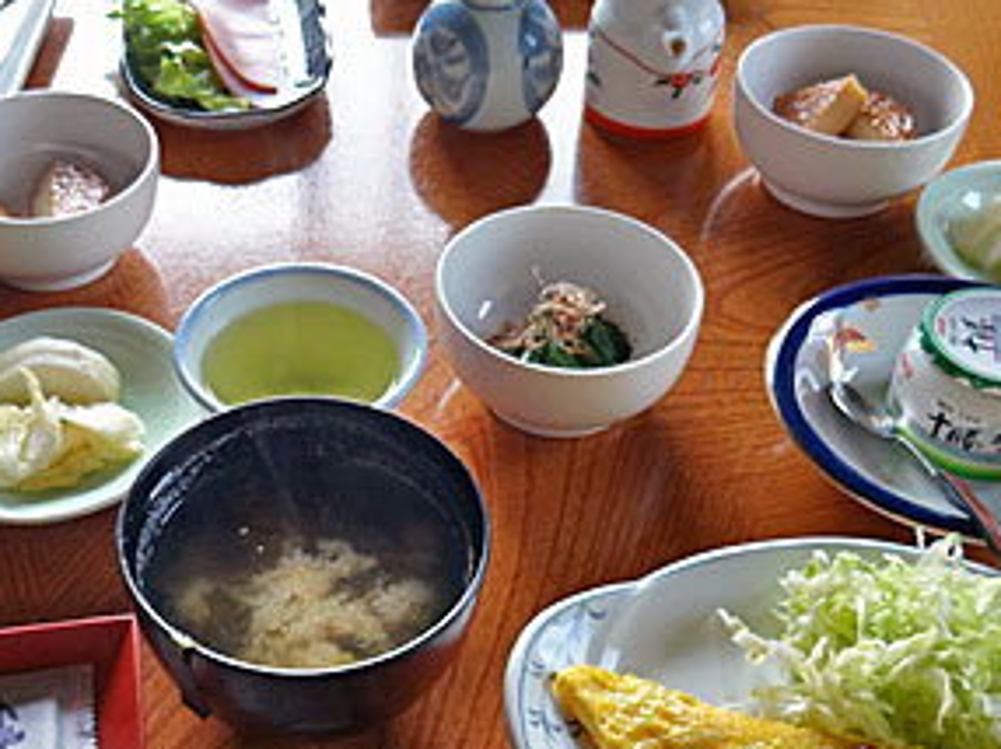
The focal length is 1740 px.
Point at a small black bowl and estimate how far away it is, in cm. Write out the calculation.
Location: (316, 502)
Endpoints: (127, 586), (484, 509)
Apparent size = sqrt((484 - 127)^2 + (586 - 509)^2) = 365 px
Actual size: about 11.7 cm
Depth = focal length * actual size / apparent size = 1740 * 11.7 / 365 = 55.8 cm
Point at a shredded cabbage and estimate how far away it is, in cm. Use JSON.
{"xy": [929, 663], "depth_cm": 51.2}
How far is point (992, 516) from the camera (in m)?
0.588
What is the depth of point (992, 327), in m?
0.607
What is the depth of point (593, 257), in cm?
67.4
